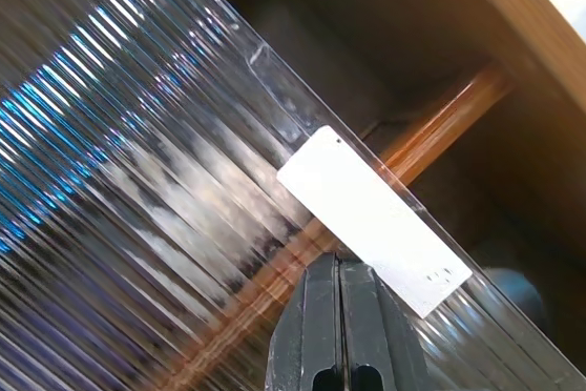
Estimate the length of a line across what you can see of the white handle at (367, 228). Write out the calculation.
Actual size ≈ 1.8 cm
Opposite edges: (348, 249), (399, 197)
Size in pixels = sqrt((399 - 348)^2 + (249 - 197)^2) = 73 px
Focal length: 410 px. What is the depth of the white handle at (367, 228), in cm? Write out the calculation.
Distance = focal length * actual size / size in pixels = 410 * 1.8 / 73 = 10.1 cm
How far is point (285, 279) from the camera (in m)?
0.13
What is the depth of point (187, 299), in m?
0.13
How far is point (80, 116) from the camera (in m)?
0.12
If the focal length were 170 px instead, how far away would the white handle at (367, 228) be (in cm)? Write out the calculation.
Distance = focal length * actual size / size in pixels = 170 * 1.8 / 73 = 4.2 cm
